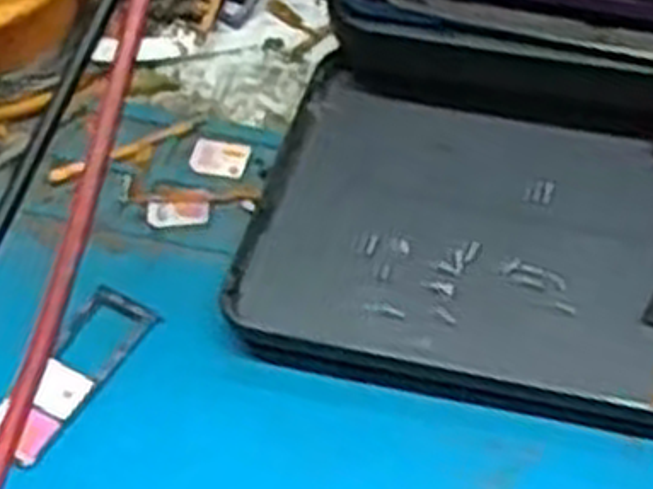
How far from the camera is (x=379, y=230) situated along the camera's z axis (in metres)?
0.264

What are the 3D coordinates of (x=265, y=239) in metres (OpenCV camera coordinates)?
(-0.012, -0.001, 0.265)

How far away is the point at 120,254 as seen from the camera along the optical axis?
275 mm

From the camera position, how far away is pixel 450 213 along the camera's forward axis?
265mm

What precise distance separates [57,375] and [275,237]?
0.160 feet

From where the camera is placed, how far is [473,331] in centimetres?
24.8

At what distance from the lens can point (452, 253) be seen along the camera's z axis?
0.259 meters

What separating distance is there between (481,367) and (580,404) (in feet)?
0.065

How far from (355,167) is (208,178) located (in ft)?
0.112

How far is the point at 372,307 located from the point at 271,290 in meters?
0.020

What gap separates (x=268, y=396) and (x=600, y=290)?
6.7 cm

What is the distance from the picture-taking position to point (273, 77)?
1.003 feet

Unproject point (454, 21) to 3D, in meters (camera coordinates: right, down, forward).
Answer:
(0.026, -0.046, 0.265)

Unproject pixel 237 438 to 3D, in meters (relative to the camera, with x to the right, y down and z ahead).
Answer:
(-0.016, 0.036, 0.250)

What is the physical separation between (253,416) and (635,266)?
0.260 ft

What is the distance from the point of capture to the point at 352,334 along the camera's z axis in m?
0.251

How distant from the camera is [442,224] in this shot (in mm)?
264

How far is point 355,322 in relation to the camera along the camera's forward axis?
0.252m
